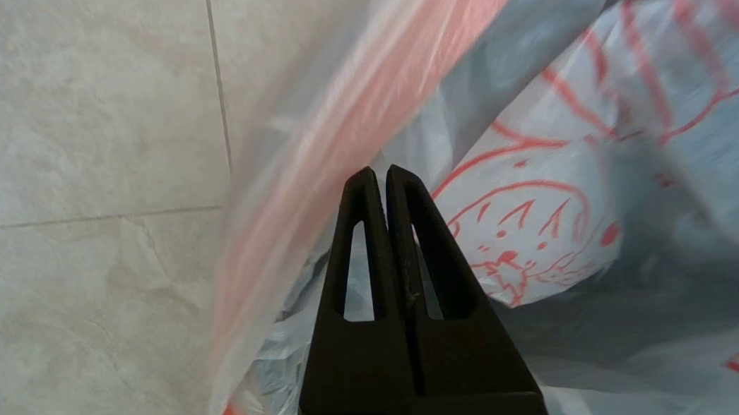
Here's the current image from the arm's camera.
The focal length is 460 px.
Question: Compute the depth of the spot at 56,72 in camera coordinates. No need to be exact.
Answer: 37 cm.

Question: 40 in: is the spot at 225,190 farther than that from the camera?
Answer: No.

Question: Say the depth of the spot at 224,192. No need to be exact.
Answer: 42 cm.

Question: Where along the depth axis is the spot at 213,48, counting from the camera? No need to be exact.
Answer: 39 cm.

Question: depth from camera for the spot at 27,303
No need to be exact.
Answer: 43 cm.

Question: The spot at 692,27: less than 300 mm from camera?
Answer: Yes.

